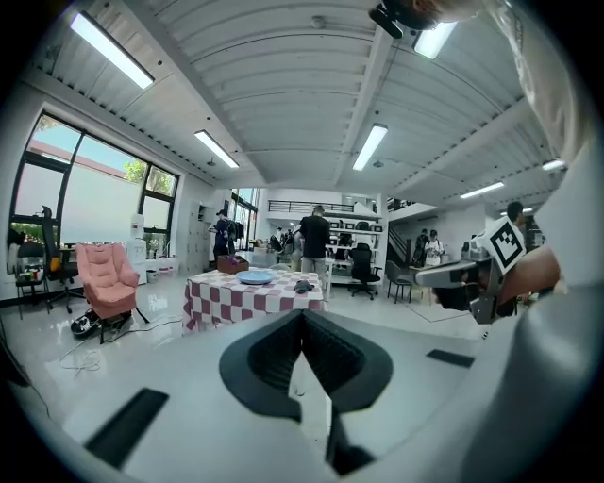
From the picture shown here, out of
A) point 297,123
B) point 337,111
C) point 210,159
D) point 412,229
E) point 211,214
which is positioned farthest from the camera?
point 412,229

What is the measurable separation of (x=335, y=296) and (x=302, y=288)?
2344 mm

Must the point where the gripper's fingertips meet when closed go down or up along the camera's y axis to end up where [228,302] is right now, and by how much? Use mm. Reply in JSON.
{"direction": "down", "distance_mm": 284}

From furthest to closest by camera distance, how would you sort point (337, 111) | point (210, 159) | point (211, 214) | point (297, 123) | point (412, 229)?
point (412, 229) > point (211, 214) > point (210, 159) > point (297, 123) > point (337, 111)

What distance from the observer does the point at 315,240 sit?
2.203 m

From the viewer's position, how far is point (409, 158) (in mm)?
2253

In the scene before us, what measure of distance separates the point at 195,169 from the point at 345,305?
4.988 meters

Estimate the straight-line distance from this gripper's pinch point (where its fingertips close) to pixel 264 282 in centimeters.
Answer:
77.7

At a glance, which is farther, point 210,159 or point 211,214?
point 211,214

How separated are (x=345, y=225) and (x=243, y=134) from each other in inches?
118.36

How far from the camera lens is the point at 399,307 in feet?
7.276

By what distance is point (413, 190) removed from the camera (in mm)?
3598

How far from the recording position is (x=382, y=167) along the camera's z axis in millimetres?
2849

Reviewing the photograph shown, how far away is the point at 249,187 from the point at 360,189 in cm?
333.1

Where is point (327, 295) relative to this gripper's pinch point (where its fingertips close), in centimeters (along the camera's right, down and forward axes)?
(47.9, 100.2, 247.9)

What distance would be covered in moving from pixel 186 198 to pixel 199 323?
3.885m

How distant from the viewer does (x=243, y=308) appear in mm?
687

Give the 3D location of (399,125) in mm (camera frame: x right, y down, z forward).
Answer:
(1493, -1746, 1554)

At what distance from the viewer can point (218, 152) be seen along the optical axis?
6.910 feet

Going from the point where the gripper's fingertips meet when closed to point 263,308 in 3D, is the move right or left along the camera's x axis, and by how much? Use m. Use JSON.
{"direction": "left", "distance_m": 0.201}

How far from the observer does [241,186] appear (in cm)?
409.6

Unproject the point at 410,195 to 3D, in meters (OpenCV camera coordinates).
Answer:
(3.412, -1.410, 3.736)

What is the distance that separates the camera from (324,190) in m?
3.985

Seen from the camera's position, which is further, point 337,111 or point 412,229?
point 412,229

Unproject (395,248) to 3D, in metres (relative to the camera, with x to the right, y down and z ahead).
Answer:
(3.582, 0.307, 4.826)

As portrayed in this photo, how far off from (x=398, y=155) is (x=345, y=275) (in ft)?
10.622
